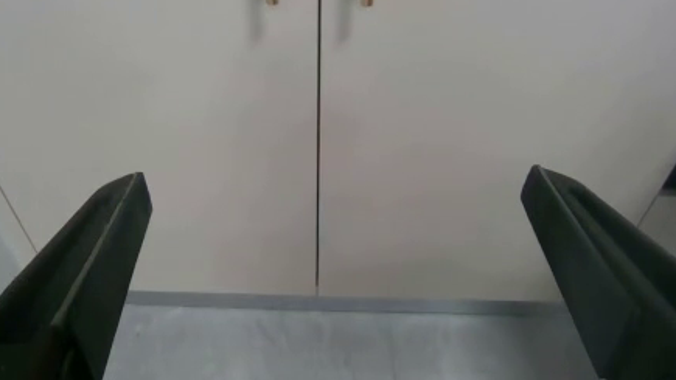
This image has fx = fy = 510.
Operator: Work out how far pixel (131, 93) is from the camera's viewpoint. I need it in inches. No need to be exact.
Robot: 20
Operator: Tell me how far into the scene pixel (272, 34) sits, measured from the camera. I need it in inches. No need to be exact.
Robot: 19
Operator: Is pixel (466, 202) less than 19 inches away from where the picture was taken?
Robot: no
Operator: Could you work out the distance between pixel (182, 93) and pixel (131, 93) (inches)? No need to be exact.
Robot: 2
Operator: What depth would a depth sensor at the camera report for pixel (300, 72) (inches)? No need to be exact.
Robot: 20
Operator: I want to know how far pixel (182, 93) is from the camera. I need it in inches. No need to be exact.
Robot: 20
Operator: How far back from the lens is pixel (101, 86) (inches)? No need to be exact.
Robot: 20
